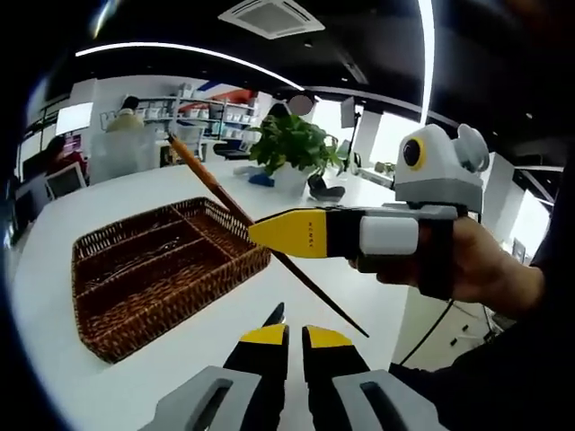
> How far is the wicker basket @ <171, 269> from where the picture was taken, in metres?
0.249 m from the camera.
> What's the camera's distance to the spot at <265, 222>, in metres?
The depth is 0.106 m.
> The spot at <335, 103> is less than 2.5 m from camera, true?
No
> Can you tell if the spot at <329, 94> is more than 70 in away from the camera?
Yes
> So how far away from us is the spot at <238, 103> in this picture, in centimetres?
The depth is 420.3 cm.
